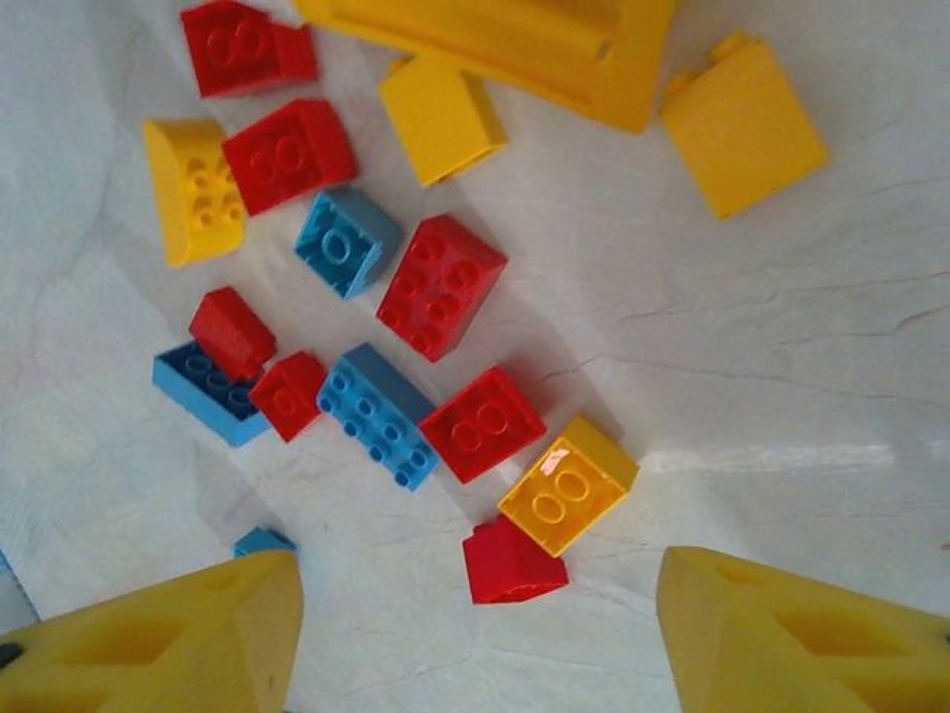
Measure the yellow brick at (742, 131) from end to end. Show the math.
True size ≈ 3.9 cm
Endpoints: (706, 68), (776, 190)
Size in the image = √((776 - 706)² + (190 - 68)²) = 141 px
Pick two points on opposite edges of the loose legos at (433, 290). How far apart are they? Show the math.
True size ≈ 5.0 cm
Endpoints: (403, 339), (471, 232)
Size in the image = √((471 - 403)² + (339 - 232)²) = 127 px
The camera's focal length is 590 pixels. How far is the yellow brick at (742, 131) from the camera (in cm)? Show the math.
Distance from the camera = focal length · true size / size in the image = 590 · 3.9 / 141 = 16.3 cm
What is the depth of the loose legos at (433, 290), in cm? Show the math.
Distance from the camera = focal length · true size / size in the image = 590 · 5.0 / 127 = 23.2 cm
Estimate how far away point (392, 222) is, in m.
0.237
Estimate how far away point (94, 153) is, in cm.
31.4
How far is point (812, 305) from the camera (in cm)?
18.0
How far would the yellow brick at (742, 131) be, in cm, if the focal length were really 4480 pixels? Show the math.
Distance from the camera = focal length · true size / size in the image = 4480 · 3.9 / 141 = 123.9 cm
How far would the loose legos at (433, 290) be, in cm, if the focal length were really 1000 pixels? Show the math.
Distance from the camera = focal length · true size / size in the image = 1000 · 5.0 / 127 = 39.4 cm
